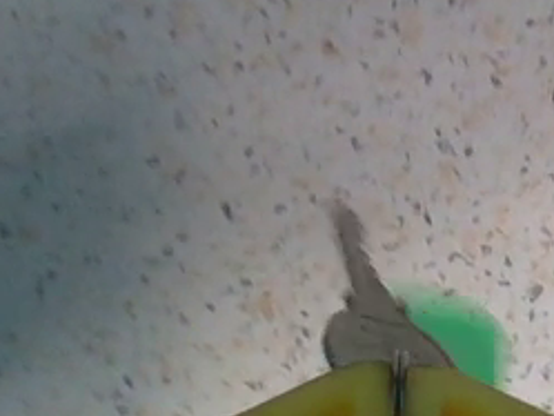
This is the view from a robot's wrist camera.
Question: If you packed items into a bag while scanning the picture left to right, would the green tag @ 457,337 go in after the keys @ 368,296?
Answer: yes

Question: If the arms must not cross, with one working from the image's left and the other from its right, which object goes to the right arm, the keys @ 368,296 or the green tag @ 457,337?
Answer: the green tag

